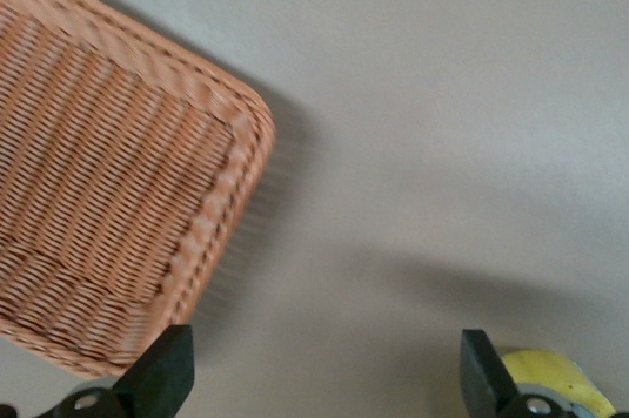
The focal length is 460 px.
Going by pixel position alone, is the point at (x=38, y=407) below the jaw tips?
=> Yes.
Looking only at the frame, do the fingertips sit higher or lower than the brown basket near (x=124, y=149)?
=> Lower.
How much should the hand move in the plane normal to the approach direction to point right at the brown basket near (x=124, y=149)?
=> Left 17.6 centimetres / up 7.0 centimetres.
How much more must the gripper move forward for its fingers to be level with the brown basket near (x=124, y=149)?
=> Around 20.6 centimetres.
